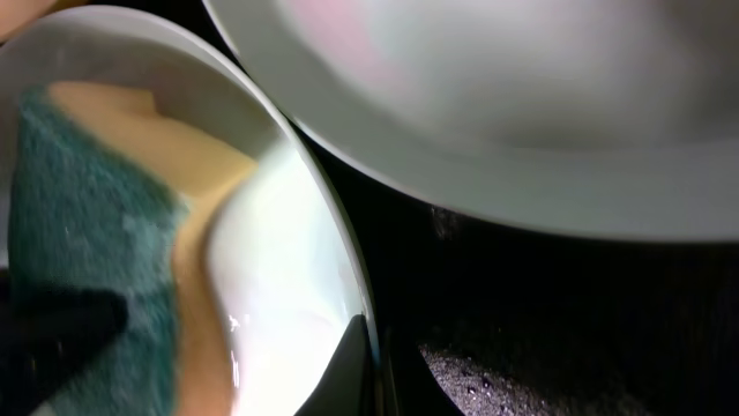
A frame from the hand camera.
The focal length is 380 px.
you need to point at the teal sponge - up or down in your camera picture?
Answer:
up
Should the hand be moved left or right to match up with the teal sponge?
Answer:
left
